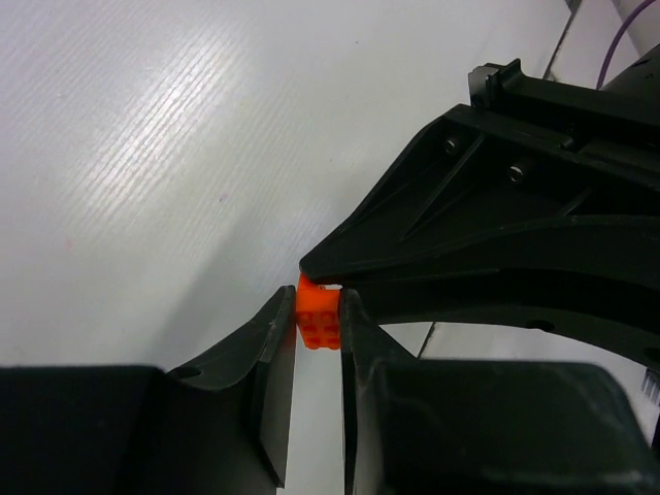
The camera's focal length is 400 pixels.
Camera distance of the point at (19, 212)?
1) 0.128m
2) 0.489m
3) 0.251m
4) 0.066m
3)
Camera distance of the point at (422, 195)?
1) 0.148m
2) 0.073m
1)
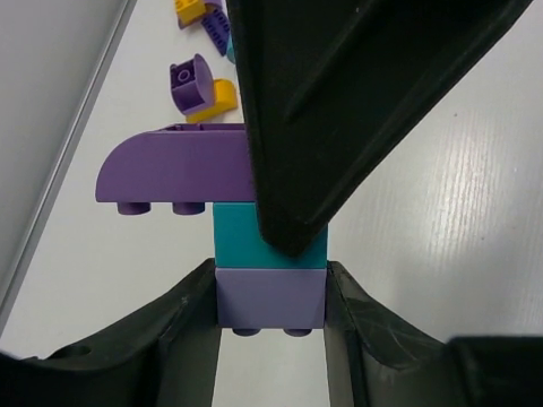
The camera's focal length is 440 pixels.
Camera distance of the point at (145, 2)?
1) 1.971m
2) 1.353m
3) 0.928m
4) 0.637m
4)
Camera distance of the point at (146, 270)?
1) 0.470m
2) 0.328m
1)
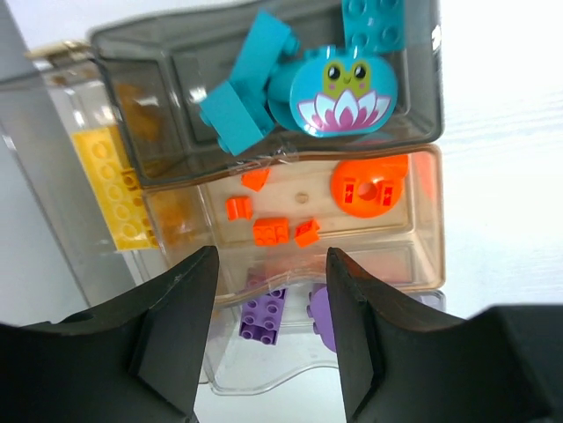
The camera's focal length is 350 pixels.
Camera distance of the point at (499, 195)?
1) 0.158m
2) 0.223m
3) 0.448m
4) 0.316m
2)
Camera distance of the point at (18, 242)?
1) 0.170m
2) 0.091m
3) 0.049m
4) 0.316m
4)
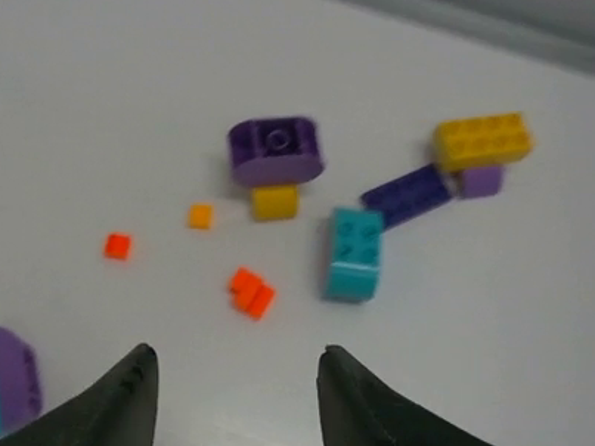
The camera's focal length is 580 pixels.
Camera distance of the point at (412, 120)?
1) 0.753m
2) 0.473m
2)
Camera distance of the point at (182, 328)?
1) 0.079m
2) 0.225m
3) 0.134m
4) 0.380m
4)
